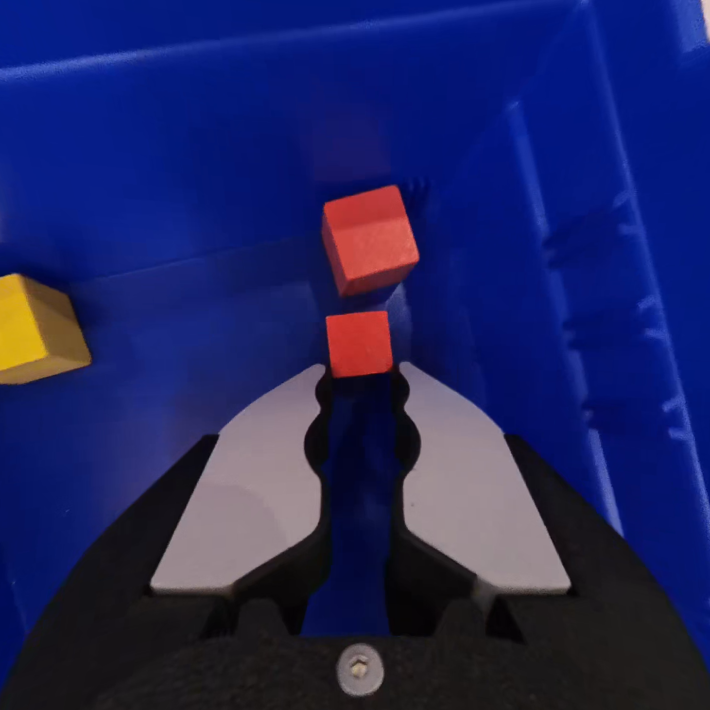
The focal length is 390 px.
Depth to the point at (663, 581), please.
9.3 centimetres

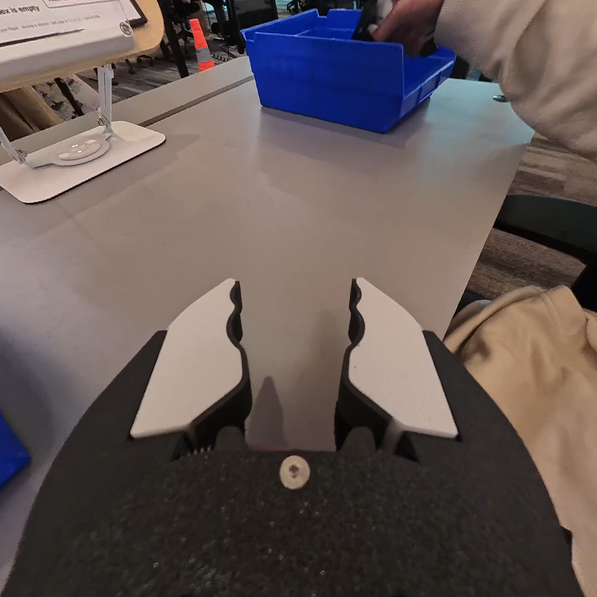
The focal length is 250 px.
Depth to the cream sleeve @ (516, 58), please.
28.4 centimetres

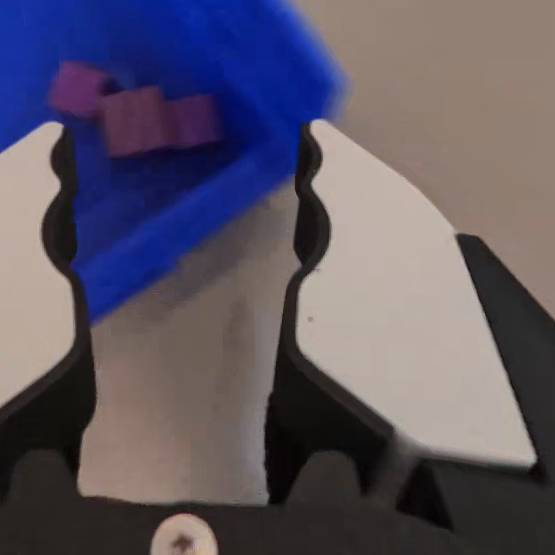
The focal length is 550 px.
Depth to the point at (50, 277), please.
8.0 centimetres

